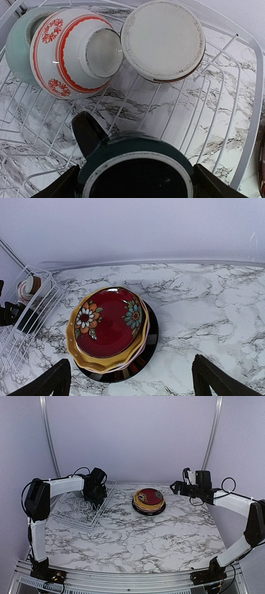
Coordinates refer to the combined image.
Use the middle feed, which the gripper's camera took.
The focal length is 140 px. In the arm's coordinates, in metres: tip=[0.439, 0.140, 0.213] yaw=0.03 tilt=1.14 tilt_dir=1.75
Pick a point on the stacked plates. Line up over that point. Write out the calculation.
Stacked plates: pixel (107, 321)
Spot straight below the gripper: (161, 379)
Error right in the picture ≈ -0.094 m
Error up in the picture ≈ 0.119 m
Picture right, in the arm's axes = (cos(yaw), sin(yaw)) = (cos(0.03), sin(0.03)) = (1.000, 0.030)
Picture up, in the arm's axes = (-sin(yaw), cos(yaw)) = (-0.030, 1.000)
Move = error right · picture right + error up · picture up = -0.094 · (1.000, 0.030) + 0.119 · (-0.030, 1.000) = (-0.098, 0.116) m
New position = tip + move = (0.439, 0.140) + (-0.098, 0.116) = (0.341, 0.256) m
Distance to move = √((-0.098)² + 0.116²) = 0.152 m
Already lined up (within 0.02 m)? 0.152 ≥ 0.02, so no
